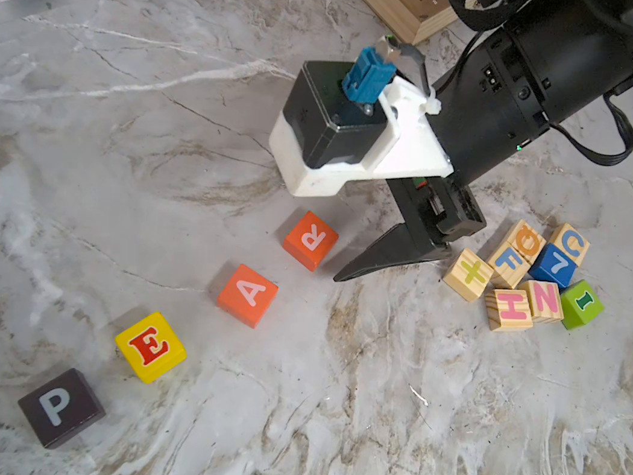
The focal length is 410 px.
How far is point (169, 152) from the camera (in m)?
0.302
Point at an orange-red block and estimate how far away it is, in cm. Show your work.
Location: (309, 242)
Edge pixels: (296, 259), (326, 223)
Span in the image = sqrt((326 - 296)**2 + (259 - 223)**2) = 47 px
Real span ~ 3.3 cm
Distance = focal length * real span / span in the image = 410 * 3.3 / 47 = 28.8 cm
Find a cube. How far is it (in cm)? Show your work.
Location: (249, 292)
Edge pixels: (234, 316), (261, 275)
Span in the image = sqrt((261 - 234)**2 + (316 - 275)**2) = 49 px
Real span ~ 3.1 cm
Distance = focal length * real span / span in the image = 410 * 3.1 / 49 = 25.9 cm
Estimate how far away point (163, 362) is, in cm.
23.8
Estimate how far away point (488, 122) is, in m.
0.212
